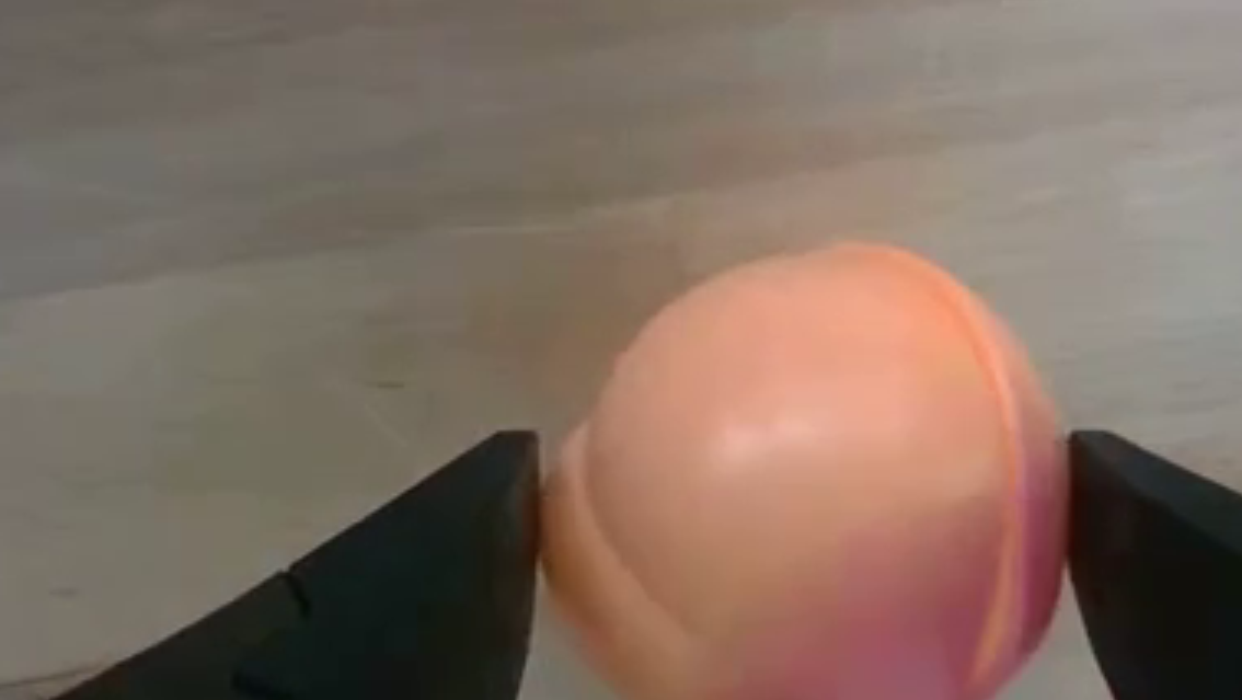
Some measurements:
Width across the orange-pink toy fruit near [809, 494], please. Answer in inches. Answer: 2.0 in
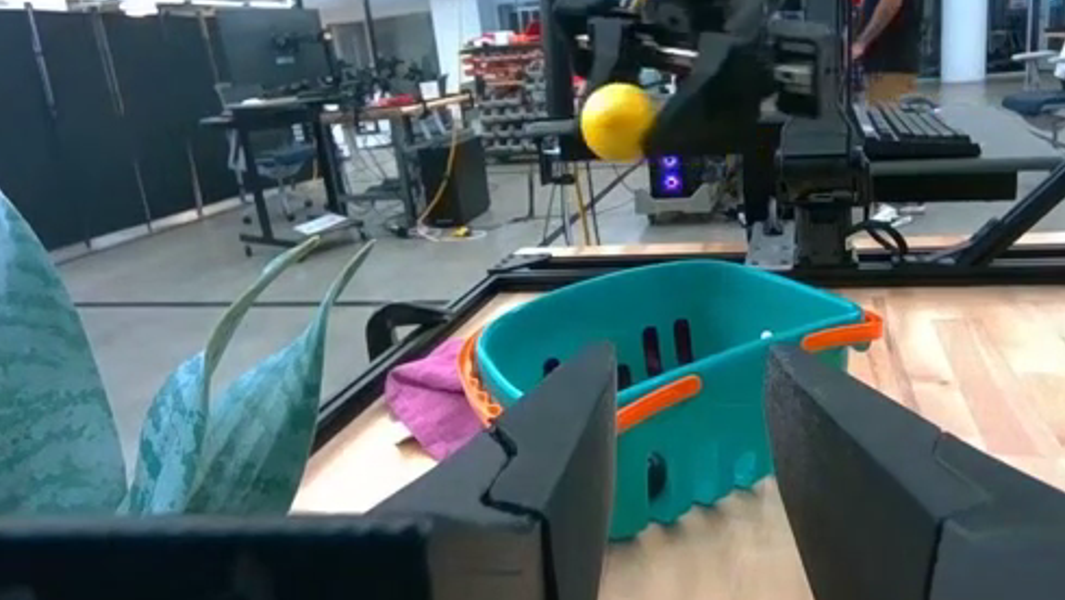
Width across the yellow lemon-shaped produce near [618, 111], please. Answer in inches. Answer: 1.5 in
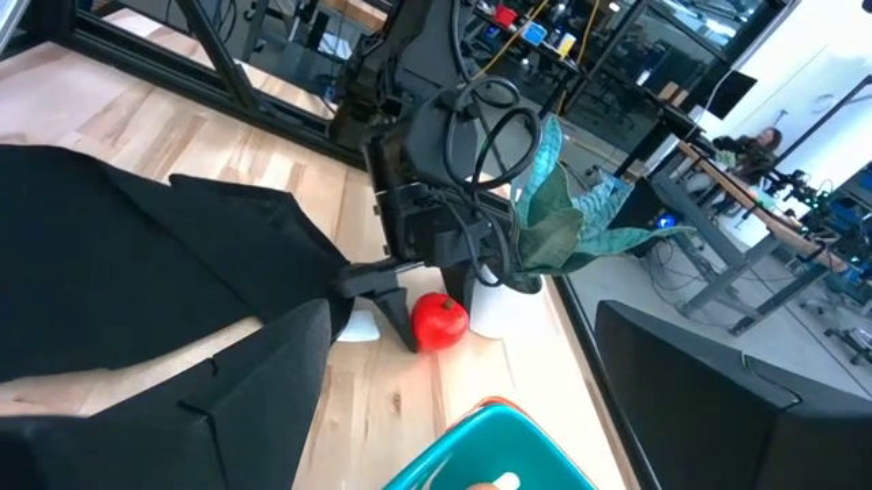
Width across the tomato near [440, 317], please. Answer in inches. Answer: 2.1 in
